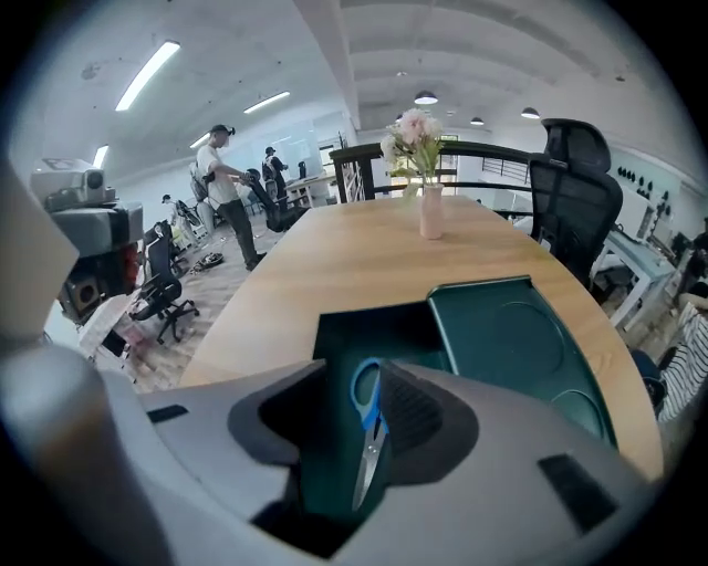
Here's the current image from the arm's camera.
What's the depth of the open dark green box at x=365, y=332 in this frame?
19.3 centimetres
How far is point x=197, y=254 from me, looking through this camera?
312.5 centimetres
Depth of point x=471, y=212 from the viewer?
50.4 centimetres
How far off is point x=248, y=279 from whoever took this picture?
38.4 centimetres
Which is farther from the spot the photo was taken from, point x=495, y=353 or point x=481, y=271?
point x=481, y=271
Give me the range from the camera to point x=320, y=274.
34.5 centimetres
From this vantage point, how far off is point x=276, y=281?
35.5 centimetres
